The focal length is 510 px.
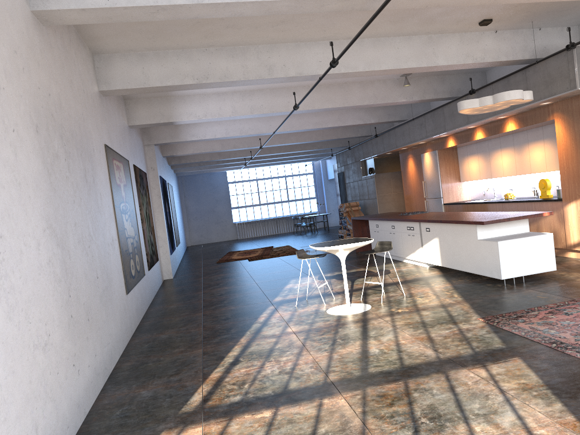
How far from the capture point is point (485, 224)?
7.17 m

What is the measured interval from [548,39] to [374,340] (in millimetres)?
6362

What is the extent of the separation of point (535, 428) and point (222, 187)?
23961 millimetres

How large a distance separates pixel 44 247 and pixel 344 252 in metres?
3.93

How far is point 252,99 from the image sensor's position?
10.5 metres

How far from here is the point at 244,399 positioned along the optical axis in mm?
4215

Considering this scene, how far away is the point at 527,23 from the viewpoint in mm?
8115

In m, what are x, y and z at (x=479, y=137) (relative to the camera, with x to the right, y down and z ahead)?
(4.17, -1.76, 11.02)

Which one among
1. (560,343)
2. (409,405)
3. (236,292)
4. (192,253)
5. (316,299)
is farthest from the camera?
(192,253)

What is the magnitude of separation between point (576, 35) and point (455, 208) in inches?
194

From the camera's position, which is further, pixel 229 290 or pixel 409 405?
pixel 229 290

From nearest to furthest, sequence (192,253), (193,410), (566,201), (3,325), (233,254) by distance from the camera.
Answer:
1. (3,325)
2. (193,410)
3. (566,201)
4. (233,254)
5. (192,253)

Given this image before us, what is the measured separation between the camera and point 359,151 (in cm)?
1780

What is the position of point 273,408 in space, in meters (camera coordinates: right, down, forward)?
(-0.12, 1.50, 3.95)

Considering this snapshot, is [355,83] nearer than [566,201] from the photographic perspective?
No

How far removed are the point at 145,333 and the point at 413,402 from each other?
457 centimetres

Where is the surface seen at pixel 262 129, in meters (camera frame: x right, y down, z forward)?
(-0.72, -2.33, 13.48)

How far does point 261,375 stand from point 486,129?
26.8 ft

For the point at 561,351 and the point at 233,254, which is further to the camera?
the point at 233,254

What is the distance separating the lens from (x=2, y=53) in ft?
11.8

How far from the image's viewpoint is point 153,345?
645cm

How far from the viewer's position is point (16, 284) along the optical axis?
3.24 m

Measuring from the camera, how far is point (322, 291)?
28.4 ft
